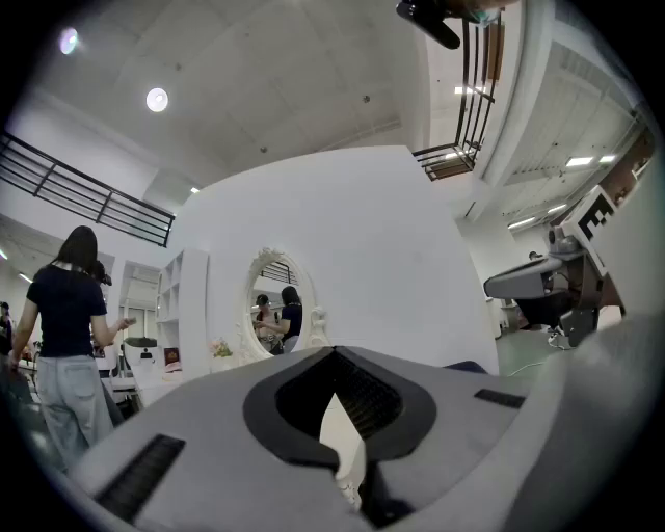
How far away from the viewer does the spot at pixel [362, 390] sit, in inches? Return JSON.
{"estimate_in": 2.7}
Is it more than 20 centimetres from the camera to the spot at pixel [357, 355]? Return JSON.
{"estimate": false}
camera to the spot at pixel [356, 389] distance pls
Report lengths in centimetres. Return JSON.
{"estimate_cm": 7.4}
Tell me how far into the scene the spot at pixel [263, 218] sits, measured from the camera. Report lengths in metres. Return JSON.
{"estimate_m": 1.114}
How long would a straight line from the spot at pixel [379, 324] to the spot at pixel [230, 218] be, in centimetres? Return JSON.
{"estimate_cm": 155.6}
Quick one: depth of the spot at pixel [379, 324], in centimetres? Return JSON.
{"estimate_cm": 64.8}
